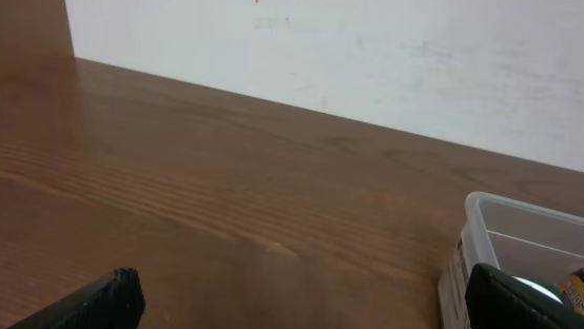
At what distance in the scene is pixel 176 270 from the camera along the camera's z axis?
11.47 inches

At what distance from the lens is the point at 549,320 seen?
0.202 feet

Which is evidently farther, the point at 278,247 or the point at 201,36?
the point at 201,36

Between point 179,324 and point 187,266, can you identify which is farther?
point 187,266

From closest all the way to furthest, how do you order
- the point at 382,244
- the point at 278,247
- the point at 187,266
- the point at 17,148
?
the point at 187,266 < the point at 278,247 < the point at 382,244 < the point at 17,148

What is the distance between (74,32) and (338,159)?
559 mm

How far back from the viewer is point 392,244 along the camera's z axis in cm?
35.9

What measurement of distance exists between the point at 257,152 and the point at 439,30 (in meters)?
0.330

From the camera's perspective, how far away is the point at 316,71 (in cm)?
58.1

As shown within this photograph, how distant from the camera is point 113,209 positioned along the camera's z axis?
0.340 metres

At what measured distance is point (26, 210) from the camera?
1.058 feet

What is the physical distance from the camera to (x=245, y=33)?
0.576m

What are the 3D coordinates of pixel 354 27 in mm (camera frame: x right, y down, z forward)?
(98, -215, 535)

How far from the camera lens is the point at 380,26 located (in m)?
0.526

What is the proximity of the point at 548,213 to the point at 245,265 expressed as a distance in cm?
25.9

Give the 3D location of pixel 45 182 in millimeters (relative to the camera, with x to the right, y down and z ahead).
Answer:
(-258, 19, 358)

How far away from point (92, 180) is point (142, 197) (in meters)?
0.062
